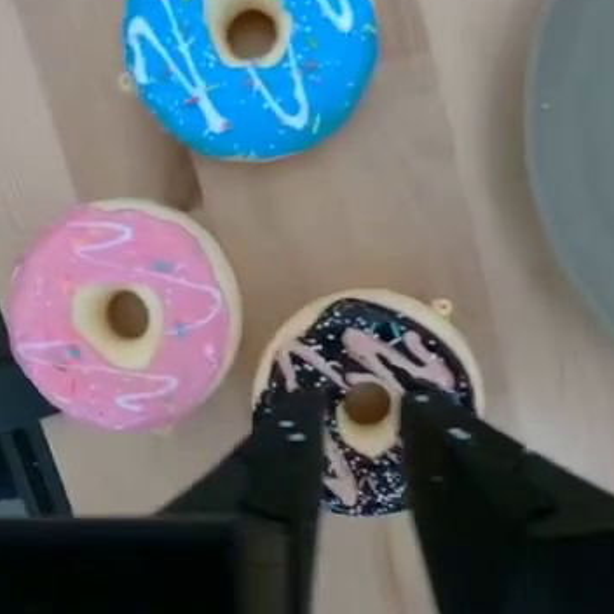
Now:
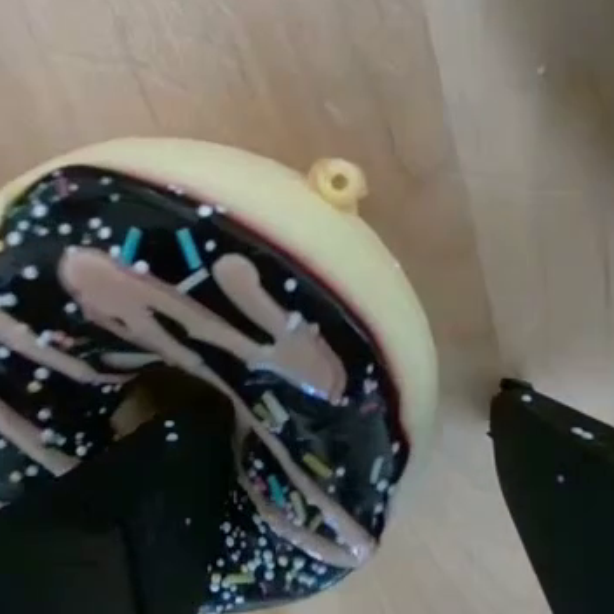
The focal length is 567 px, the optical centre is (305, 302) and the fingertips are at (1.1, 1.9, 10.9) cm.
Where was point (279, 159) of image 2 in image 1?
[412, 299]
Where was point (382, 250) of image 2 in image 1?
[458, 341]
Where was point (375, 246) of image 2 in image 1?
[457, 333]
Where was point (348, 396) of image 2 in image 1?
[454, 388]
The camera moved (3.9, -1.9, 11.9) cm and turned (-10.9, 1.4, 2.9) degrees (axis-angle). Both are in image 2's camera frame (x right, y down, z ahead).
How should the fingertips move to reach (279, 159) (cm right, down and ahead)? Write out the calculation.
Same point in image 1: (412, 299)
Lens distortion: small
Without the rotation = (412, 299) rotated by (10.9, -1.4, -2.9) degrees = (397, 185)
Disparity in x = 397 − 279 = 118 px
Pixels from centre = 397 − 305 = 92 px
Depth = (focal length × move right − pixels from centre × move ahead) / disparity = (567 × 3.9 − 92 × 11.9) / 118 = (2211.3 − 1094.8) / 118 = 1116.5 / 118 = 9.5 cm
Right of the camera = (x − centre x) × depth / focal length = (279 − 305) × 9.5 / 567 = -0.4 cm
Down from the camera = (y − centre y) × depth / focal length = (159 − 302) × 9.5 / 567 = -2.4 cm
Offset = (right, down, depth) − fingertips = (-0.4, -2.4, 9.5) − (1.1, 1.9, 10.9) = (-1.5, -4.3, -1.4) cm
Would the fingertips close on that exact spot? no
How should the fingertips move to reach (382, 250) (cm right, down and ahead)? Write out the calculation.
Same point in image 1: (458, 341)
Lens distortion: small
Without the rotation = (458, 341) rotated by (10.9, -1.4, -2.9) degrees = (443, 225)
Disparity in x = 443 − 382 = 61 px
Pixels from centre = 443 − 305 = 138 px
Depth = (focal length × move right − pixels from centre × move ahead) / disparity = (567 × 3.9 − 138 × 11.9) / 61 = (2211.3 − 1642.2) / 61 = 569.1 / 61 = 9.3 cm
Right of the camera = (x − centre x) × depth / focal length = (382 − 305) × 9.3 / 567 = 1.3 cm
Down from the camera = (y − centre y) × depth / focal length = (250 − 302) × 9.3 / 567 = -0.9 cm
Offset = (right, down, depth) − fingertips = (1.3, -0.9, 9.3) − (1.1, 1.9, 10.9) = (0.2, -2.8, -1.6) cm
Would the fingertips close on that exact spot? no
